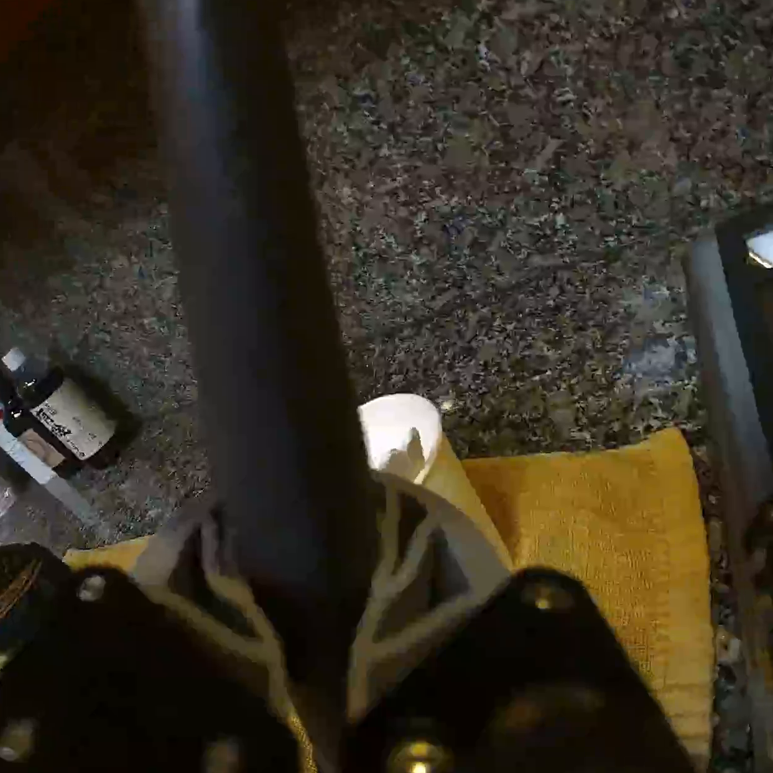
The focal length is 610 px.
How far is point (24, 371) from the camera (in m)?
0.792
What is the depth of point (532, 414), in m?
0.414
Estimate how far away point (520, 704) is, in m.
0.059
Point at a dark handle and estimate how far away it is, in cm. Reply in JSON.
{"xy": [279, 426], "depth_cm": 8.2}
